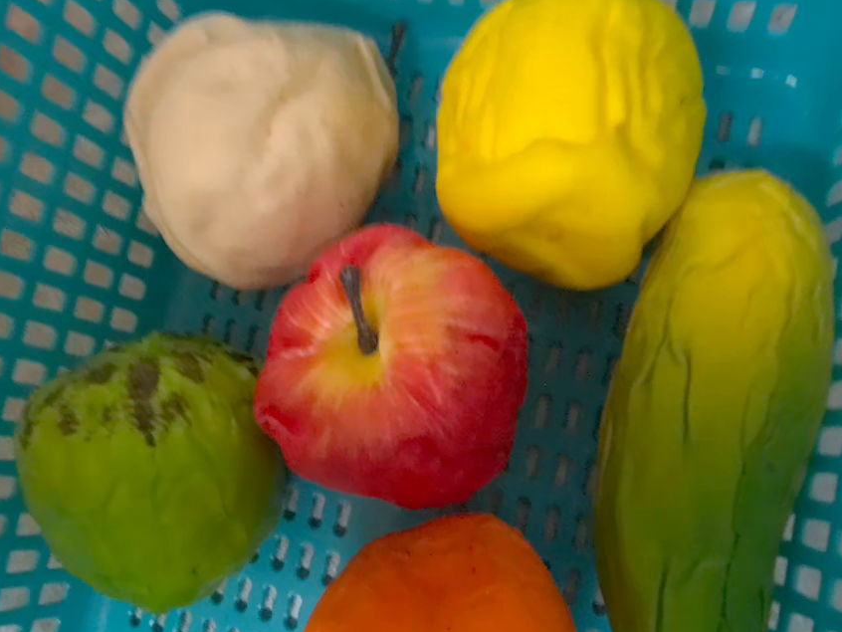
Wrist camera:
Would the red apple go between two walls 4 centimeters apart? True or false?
False.
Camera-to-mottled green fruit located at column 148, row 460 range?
15.5 centimeters.
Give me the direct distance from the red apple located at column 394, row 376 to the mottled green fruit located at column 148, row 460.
6.0 centimeters.
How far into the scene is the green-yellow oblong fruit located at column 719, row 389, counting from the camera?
14.8 centimeters.
